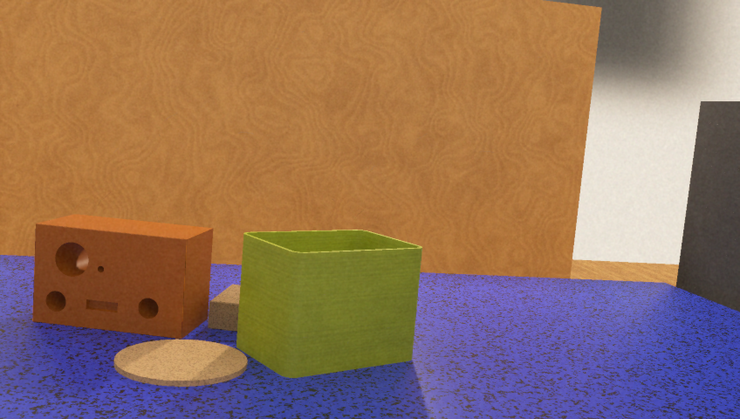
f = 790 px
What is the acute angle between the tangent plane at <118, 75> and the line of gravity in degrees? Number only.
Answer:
0
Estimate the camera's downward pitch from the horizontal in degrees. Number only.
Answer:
7
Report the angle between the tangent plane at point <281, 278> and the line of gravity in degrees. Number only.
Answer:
0
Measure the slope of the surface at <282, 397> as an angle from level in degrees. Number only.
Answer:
0
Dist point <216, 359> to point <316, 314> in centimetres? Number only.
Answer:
8
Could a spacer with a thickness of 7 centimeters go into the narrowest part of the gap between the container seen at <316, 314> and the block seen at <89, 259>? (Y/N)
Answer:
N.
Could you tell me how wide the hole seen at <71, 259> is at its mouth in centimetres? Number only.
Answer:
3
